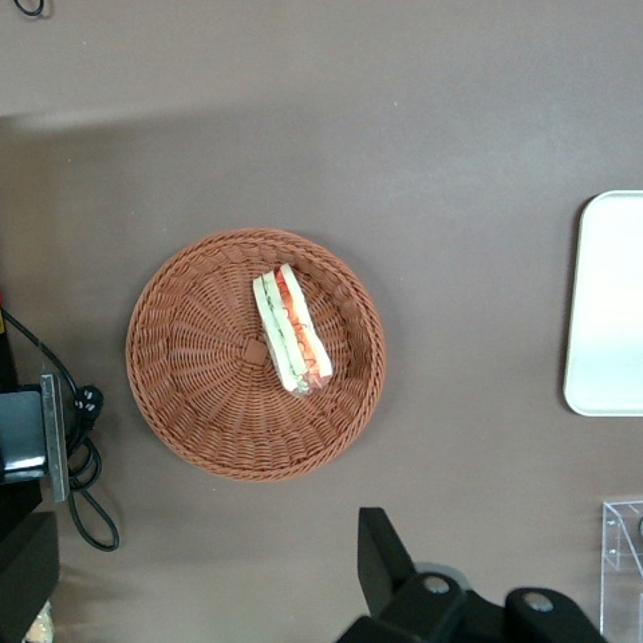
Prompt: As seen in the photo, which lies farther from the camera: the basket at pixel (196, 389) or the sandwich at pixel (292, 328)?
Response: the basket

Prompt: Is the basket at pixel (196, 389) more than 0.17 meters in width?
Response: yep

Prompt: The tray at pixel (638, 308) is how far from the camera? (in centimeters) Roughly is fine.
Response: 60 centimeters

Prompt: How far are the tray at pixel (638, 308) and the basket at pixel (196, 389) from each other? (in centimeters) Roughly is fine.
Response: 53 centimeters

